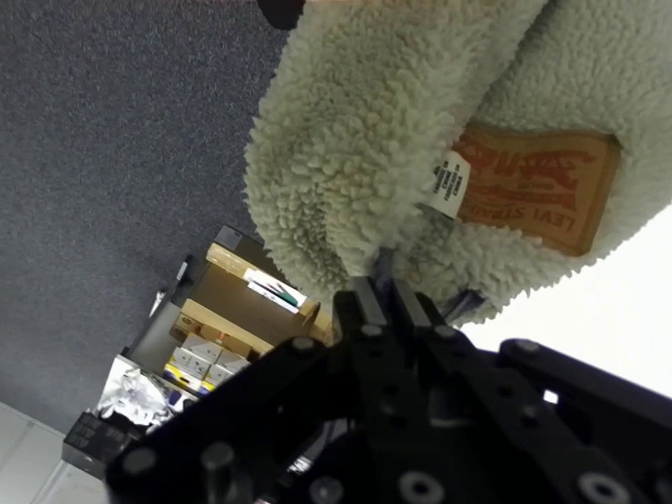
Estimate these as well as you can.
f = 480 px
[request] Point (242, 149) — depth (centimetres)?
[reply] 202.0 cm
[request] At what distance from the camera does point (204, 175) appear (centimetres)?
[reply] 218.2 cm
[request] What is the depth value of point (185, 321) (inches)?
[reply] 91.7 in
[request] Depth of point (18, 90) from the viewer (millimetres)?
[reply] 2113 mm
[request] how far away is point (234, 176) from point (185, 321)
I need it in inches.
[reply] 30.6 in
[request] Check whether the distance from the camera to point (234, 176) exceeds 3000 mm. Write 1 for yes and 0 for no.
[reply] 0
